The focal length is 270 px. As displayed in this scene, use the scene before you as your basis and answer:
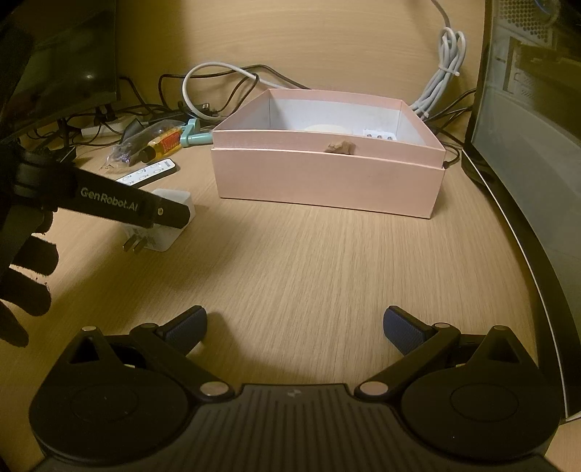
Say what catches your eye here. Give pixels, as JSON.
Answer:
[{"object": "adapter", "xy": [171, 232]}]

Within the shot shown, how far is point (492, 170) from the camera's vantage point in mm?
226

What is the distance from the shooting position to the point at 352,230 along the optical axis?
20.9 cm

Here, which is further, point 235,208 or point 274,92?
point 274,92

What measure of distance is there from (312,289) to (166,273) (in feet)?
0.334

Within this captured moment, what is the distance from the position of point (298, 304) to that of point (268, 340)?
0.029 metres

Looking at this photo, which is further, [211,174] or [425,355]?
[211,174]

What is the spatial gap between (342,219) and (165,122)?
0.322 metres

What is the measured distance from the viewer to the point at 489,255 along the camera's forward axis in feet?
0.611

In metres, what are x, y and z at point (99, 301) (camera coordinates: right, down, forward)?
(-0.139, 0.038, 0.154)

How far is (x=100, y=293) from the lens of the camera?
15.9cm

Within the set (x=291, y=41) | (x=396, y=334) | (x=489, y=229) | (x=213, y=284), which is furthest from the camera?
(x=291, y=41)

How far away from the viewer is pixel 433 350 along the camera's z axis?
2.73 inches

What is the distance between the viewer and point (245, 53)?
36.4 cm

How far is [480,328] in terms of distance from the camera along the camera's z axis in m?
0.138

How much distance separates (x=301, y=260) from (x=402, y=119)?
258mm

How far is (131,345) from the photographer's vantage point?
0.070 m

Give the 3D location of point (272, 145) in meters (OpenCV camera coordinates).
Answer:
(-0.017, -0.082, 0.205)
